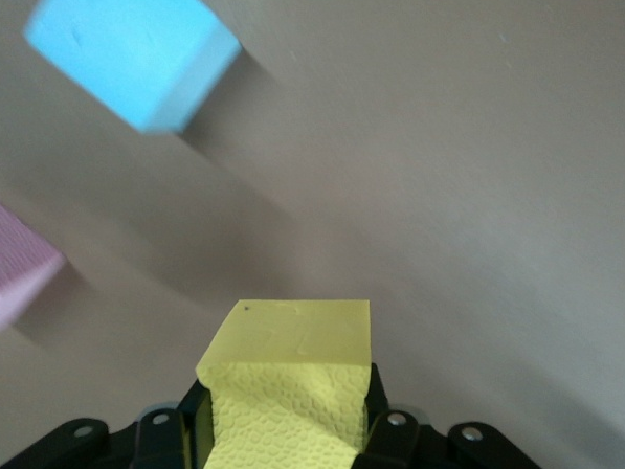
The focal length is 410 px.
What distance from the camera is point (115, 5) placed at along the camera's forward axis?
17.3cm

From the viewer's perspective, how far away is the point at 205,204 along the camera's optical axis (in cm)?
25.4

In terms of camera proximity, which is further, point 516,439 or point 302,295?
point 516,439

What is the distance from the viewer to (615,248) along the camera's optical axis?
0.872ft

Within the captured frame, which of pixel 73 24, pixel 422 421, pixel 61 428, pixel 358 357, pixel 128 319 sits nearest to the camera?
pixel 61 428

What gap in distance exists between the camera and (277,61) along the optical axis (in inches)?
9.14

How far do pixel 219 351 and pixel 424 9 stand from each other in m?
0.209

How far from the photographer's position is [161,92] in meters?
0.182

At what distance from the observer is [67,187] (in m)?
0.250

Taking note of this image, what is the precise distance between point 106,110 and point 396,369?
0.252 metres

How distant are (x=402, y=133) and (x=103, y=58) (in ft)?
0.526

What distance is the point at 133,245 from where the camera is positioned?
261mm

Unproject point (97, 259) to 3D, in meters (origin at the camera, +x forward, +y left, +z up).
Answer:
(0.263, 0.139, -0.016)

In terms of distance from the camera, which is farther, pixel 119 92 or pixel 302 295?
pixel 302 295

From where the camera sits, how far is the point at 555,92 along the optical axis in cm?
23.9

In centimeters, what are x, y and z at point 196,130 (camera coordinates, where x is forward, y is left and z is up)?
(24.2, 6.9, 6.2)

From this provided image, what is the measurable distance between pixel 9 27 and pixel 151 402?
25.0cm

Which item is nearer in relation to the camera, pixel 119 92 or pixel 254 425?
pixel 254 425

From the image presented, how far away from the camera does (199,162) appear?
0.811 ft

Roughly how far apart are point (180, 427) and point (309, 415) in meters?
0.042

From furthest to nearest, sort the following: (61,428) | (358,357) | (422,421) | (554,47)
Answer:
(422,421) → (554,47) → (358,357) → (61,428)

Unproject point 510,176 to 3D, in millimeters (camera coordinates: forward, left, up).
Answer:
(252, -123, 36)
